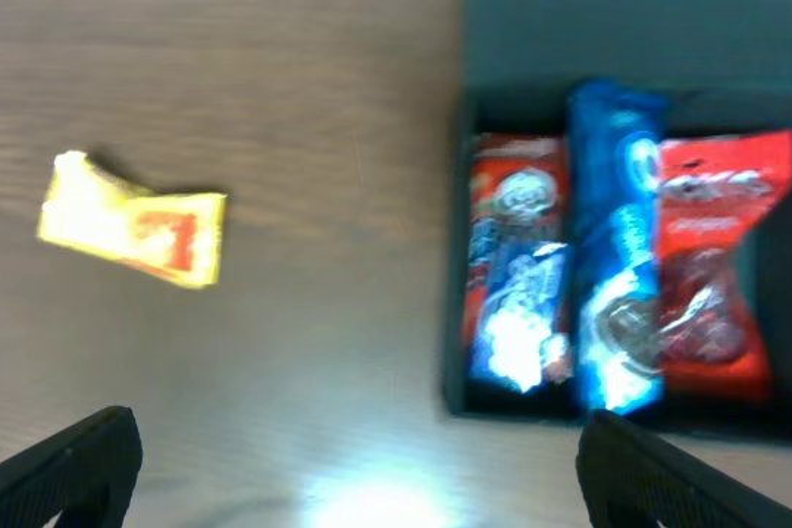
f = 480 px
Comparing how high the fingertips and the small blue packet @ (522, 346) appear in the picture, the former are lower.
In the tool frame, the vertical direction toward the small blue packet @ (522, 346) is down.
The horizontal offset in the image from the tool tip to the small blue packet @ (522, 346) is 9 centimetres to the right.
